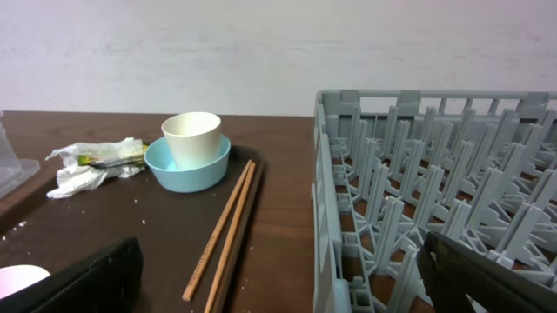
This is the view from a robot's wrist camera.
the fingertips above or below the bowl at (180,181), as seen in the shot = below
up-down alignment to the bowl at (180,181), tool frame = down 11.1 cm
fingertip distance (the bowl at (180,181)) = 29.8 cm
